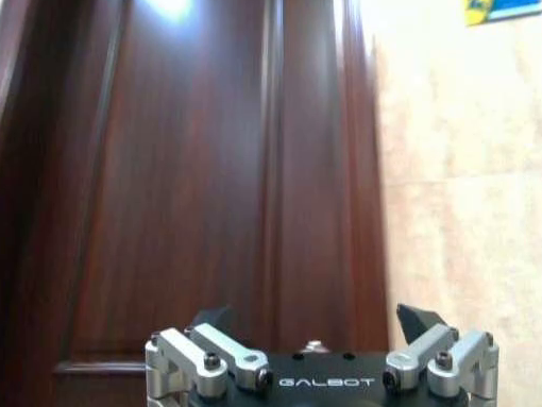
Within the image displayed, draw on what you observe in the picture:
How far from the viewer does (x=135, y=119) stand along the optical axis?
0.758 m

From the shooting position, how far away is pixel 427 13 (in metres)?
0.571

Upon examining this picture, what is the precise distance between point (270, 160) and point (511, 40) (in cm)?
42.9

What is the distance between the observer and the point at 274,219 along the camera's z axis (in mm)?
618

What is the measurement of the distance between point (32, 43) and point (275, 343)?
27.61 inches

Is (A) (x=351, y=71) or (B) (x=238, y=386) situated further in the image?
(A) (x=351, y=71)

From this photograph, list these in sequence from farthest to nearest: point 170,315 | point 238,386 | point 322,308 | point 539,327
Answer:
1. point 170,315
2. point 322,308
3. point 539,327
4. point 238,386

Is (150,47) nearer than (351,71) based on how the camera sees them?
No

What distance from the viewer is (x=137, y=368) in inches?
24.29

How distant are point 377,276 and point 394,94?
0.776 ft

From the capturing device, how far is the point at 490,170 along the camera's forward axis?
47.1 centimetres

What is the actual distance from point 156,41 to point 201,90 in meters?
0.153

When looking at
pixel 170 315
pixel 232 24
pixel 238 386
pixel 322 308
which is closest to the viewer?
pixel 238 386

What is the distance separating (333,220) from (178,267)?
0.961ft

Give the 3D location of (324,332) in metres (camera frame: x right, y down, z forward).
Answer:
(0.086, 0.152, 0.539)

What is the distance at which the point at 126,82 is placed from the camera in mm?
782

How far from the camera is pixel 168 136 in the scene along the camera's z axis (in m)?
0.731

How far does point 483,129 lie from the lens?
0.491m

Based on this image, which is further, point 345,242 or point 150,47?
point 150,47

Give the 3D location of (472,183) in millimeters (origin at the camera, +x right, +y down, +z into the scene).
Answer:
(291, -22, 474)

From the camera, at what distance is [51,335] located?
0.674m

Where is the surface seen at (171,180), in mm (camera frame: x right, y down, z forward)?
(-196, -36, 703)

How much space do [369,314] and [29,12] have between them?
83.8cm
